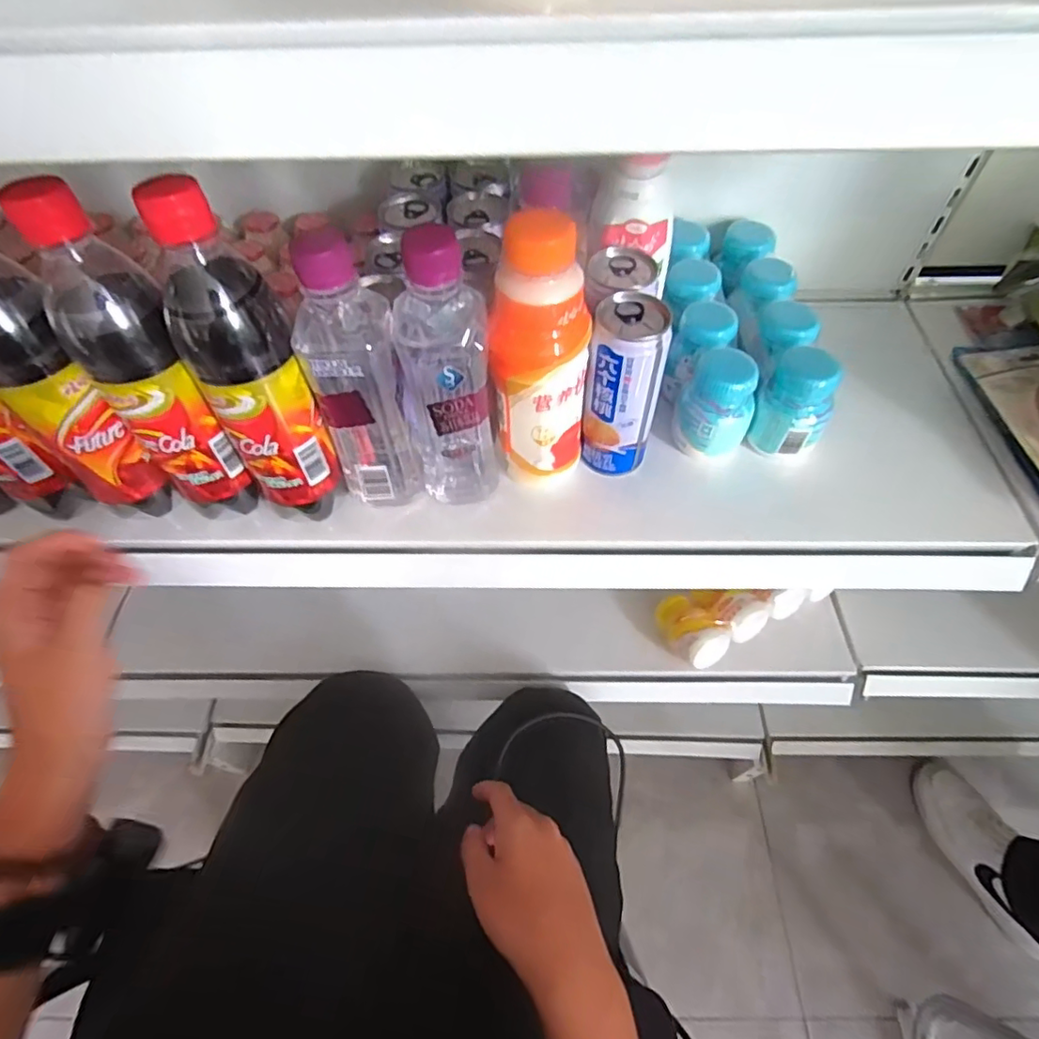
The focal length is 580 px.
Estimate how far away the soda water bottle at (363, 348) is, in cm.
37.1
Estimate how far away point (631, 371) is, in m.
0.391
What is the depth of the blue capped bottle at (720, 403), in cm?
44.3
